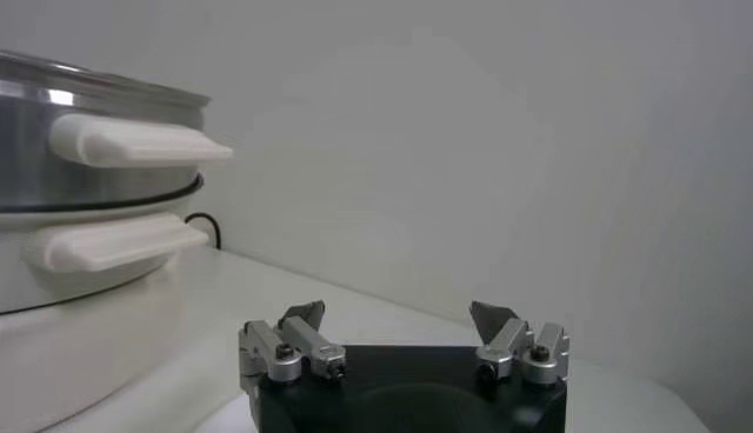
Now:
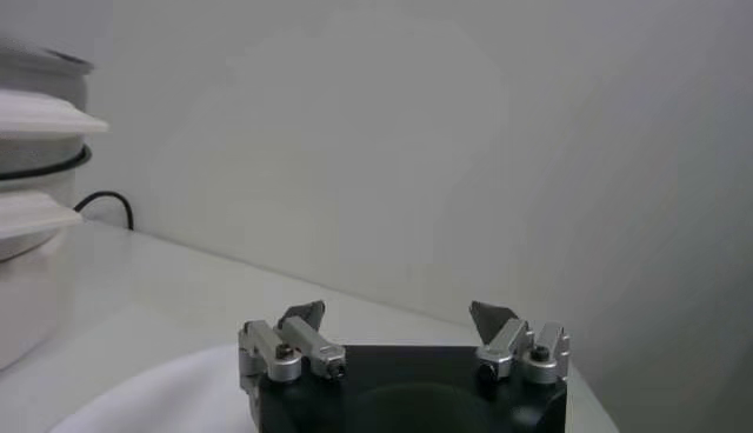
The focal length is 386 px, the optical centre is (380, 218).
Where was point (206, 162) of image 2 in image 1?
[289, 184]
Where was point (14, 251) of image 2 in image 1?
[145, 270]
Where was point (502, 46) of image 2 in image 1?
[592, 56]
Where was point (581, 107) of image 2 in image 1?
[684, 114]
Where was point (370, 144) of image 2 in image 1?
[451, 161]
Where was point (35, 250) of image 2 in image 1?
[159, 269]
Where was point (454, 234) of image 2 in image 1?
[541, 252]
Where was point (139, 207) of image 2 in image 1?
[226, 227]
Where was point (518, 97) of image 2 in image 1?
[610, 107]
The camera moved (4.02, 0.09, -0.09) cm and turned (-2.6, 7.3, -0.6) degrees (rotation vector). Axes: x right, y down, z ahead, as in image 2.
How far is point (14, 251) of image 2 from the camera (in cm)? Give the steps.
In image 1: (145, 270)
Lens distortion: small
With the camera's turn undone = (145, 270) rotated by (2.6, -7.3, 0.6) degrees = (73, 253)
Disparity in x = 73 - 14 = 59 px
Pixels from centre = 73 - 380 = -307 px
Depth = (focal length · move right - pixels from centre · move ahead) / disparity = (386 · 4.02 - (-307) · (-0.09)) / 59 = (1551.72 - 27.63) / 59 = 1524.09 / 59 = 25.8 cm
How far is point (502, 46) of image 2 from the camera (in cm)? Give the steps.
In image 1: (592, 56)
Lens distortion: small
With the camera's turn undone = (592, 56) rotated by (2.6, -7.3, 0.6) degrees = (537, 47)
Disparity in x = 537 - 502 = 35 px
Pixels from centre = 537 - 380 = 157 px
Depth = (focal length · move right - pixels from centre · move ahead) / disparity = (386 · 4.02 - 157 · (-0.09)) / 35 = (1551.72 - (-14.13)) / 35 = 1565.85 / 35 = 44.7 cm
